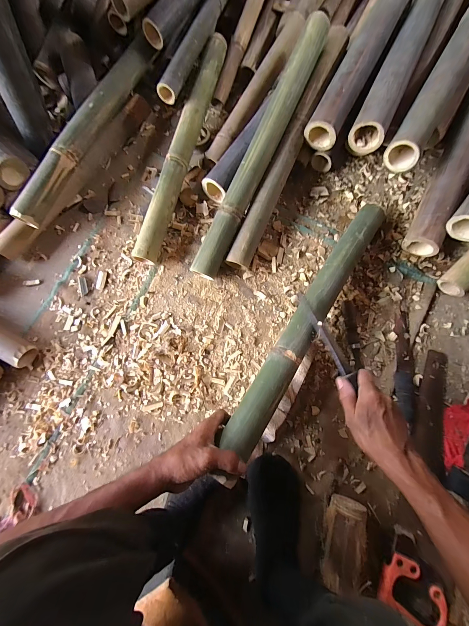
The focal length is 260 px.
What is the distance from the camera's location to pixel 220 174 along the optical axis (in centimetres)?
61.0

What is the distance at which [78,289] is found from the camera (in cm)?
62.3

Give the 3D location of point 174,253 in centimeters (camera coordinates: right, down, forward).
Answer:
(-15.1, -14.9, 64.1)

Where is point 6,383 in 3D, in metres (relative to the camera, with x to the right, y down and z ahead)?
(-0.504, 0.155, 0.566)

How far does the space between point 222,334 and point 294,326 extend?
0.600 ft

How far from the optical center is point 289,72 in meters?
0.578

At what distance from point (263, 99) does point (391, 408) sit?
0.758 meters

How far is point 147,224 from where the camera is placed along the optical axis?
584 millimetres

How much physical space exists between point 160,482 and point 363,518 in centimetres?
37.5

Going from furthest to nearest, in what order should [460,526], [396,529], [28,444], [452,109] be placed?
[452,109] → [28,444] → [396,529] → [460,526]

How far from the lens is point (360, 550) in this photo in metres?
0.449

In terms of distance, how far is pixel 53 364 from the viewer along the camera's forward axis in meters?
0.582

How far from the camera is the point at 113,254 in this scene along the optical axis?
645 mm

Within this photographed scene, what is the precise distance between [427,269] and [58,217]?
0.928 m

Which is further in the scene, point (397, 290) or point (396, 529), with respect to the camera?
point (397, 290)

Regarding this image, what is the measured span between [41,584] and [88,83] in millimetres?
971

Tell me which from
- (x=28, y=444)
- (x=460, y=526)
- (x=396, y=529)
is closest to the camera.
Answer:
(x=460, y=526)

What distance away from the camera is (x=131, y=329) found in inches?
23.52

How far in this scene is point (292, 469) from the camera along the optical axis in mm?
519

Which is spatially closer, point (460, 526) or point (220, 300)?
point (460, 526)

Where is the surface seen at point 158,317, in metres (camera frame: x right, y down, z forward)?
(-0.178, 0.011, 0.602)

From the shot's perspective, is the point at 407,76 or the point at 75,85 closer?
the point at 407,76

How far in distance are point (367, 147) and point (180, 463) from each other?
0.737 m
